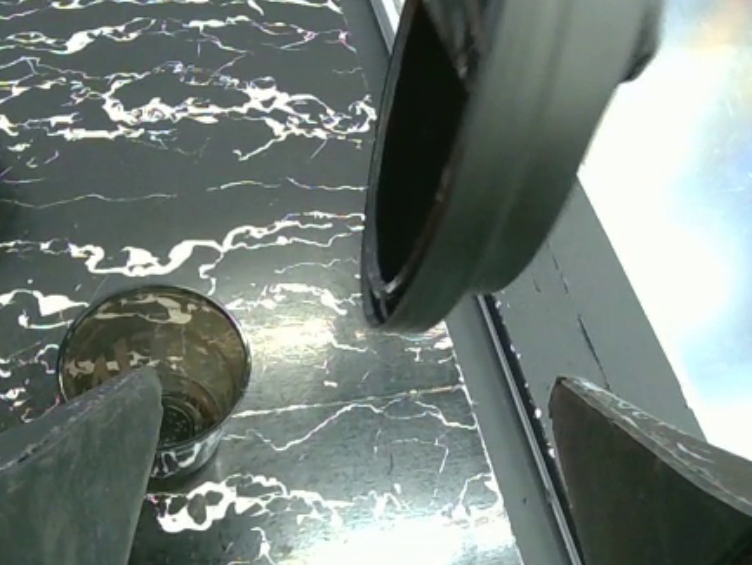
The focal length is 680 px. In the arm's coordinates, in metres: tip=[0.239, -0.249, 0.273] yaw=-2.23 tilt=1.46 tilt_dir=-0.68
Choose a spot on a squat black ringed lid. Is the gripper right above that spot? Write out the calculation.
Squat black ringed lid: pixel (506, 110)
Spot straight below the gripper: (360, 394)
Gap right in the picture ≈ 0.006 m
Gap up in the picture ≈ 0.005 m
Picture right, in the arm's axes = (cos(yaw), sin(yaw)) = (cos(-2.23), sin(-2.23)) = (-0.612, -0.790)
Picture up, in the arm's axes = (-sin(yaw), cos(yaw)) = (0.790, -0.612)
Move = gap right × picture right + gap up × picture up = 0.006 × (-0.612, -0.790) + 0.005 × (0.790, -0.612) = (0.000, -0.008) m
New position = tip + move = (0.239, -0.249) + (0.000, -0.008) = (0.239, -0.257) m
Distance to move = √(0.000² + (-0.008)²) = 0.008 m
Lined up (within 0.02 m)? 0.008 < 0.02, so yes
